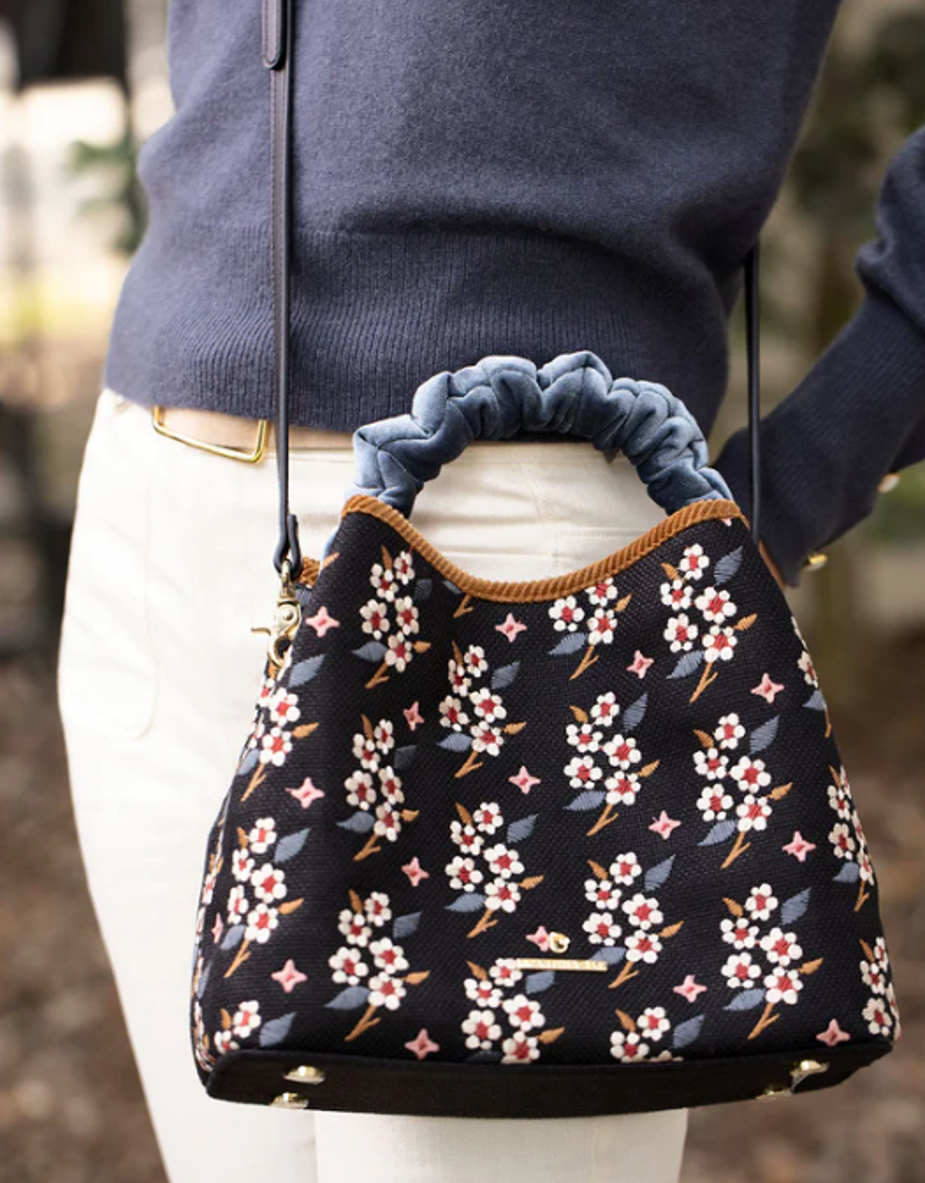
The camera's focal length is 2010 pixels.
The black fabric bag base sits 77.6 centimeters from the camera.
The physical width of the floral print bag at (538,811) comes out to 30.0 centimeters.
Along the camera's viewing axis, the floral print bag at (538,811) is 80.1 centimeters out.
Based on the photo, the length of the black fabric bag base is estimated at 26.5 centimeters.
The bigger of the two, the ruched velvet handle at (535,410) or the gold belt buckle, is the ruched velvet handle.
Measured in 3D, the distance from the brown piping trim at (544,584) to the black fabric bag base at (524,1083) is 19.8 centimeters.
